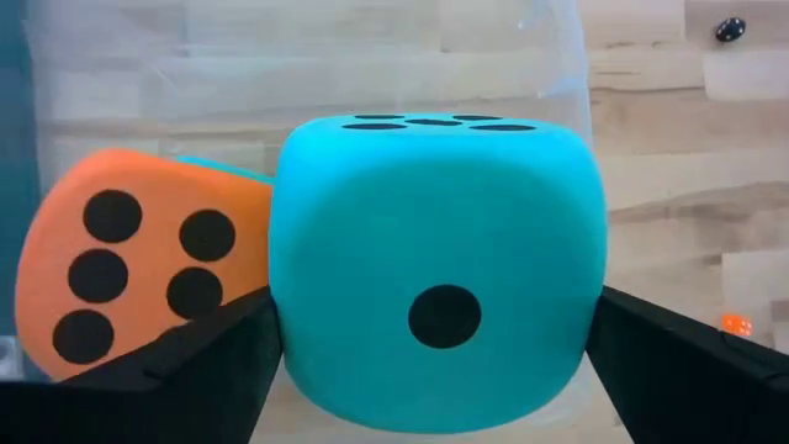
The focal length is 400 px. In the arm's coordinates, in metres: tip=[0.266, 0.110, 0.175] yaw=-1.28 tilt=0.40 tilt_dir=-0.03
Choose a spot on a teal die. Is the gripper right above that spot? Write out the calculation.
Teal die: at (437, 246)
Where the gripper would land: (434, 295)
Offset right in the picture: about -0.004 m
Offset up in the picture: about 0.014 m
Picture right, in the arm's axes = (cos(yaw), sin(yaw)) = (cos(-1.28), sin(-1.28)) = (0.287, -0.958)
Picture up, in the arm's axes = (-sin(yaw), cos(yaw)) = (0.958, 0.287)
Move = offset right * picture right + offset up * picture up = -0.004 * (0.287, -0.958) + 0.014 * (0.958, 0.287) = (0.012, 0.008) m
Goal = tip + move = (0.266, 0.110) + (0.012, 0.008) = (0.278, 0.118) m
Distance to move = sqrt(0.012^2 + 0.008^2) = 0.014 m
Lined up (within 0.02 m)? 0.014 < 0.02, so yes
